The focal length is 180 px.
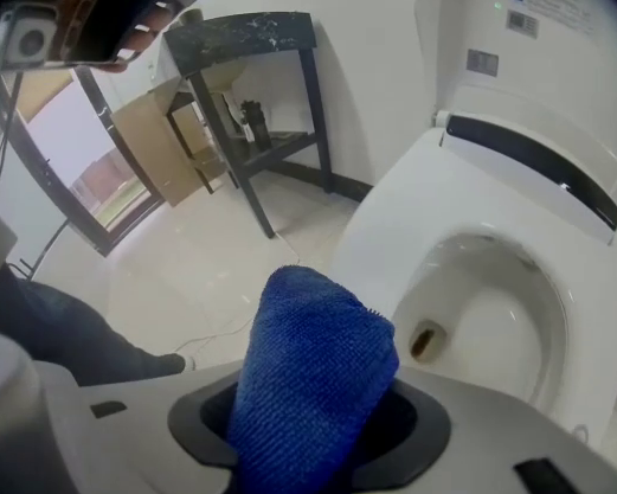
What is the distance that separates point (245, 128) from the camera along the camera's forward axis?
0.70 m

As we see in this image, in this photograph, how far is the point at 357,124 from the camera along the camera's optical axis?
0.66 meters

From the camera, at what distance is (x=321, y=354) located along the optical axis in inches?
2.43

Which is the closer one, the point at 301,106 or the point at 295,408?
the point at 295,408

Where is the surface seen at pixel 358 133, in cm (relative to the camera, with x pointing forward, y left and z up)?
(68.1, -20.7, 48.3)

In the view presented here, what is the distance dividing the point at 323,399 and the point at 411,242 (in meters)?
0.19

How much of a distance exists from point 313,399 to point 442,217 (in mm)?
230

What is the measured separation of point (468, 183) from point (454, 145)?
0.06 m

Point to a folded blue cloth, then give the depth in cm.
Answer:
[307, 387], 5.4 cm

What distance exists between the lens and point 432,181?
20.4cm

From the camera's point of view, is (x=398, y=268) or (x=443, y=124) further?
(x=443, y=124)

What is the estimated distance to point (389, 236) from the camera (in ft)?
0.65

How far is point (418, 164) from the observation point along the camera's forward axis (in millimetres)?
220

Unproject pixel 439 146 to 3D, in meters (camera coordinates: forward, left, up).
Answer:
(0.214, -0.194, 0.154)

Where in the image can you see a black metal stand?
(244, 44)

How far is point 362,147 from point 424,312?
0.69 metres

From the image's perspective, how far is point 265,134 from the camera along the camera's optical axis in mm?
727

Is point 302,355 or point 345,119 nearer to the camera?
point 302,355

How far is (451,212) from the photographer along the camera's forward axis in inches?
7.29
